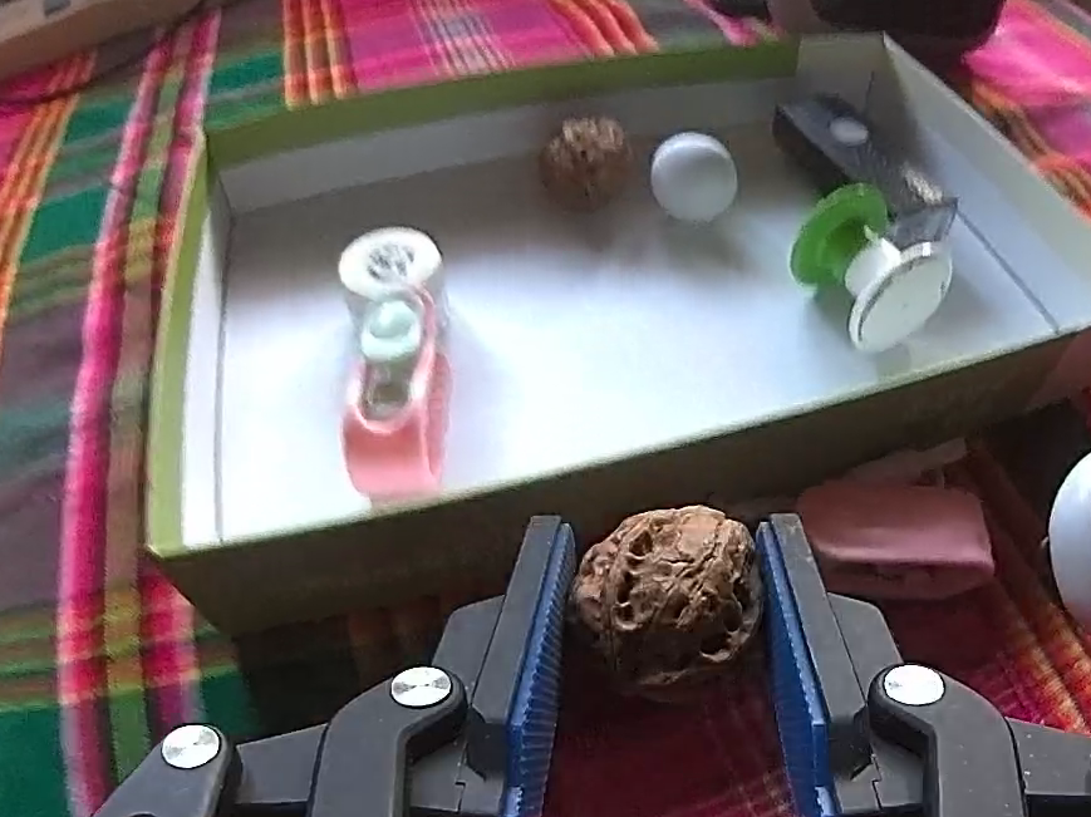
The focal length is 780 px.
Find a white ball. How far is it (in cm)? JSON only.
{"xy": [694, 181], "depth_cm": 22.3}
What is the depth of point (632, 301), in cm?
21.0
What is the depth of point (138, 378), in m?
0.180
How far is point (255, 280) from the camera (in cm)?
20.5
